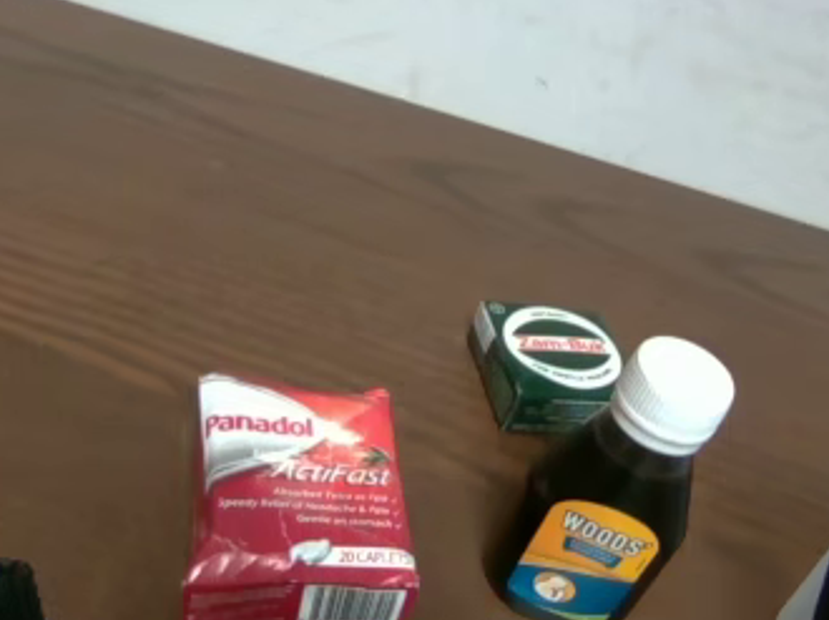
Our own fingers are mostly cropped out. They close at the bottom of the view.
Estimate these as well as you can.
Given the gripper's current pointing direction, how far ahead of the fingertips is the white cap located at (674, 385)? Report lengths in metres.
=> 0.121
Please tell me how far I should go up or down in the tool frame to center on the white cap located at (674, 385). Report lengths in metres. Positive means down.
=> 0.045
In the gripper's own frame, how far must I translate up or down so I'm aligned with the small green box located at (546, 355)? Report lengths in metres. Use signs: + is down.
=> 0.105
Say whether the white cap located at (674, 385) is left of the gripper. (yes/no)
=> No
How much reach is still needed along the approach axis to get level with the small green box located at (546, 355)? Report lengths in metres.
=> 0.243
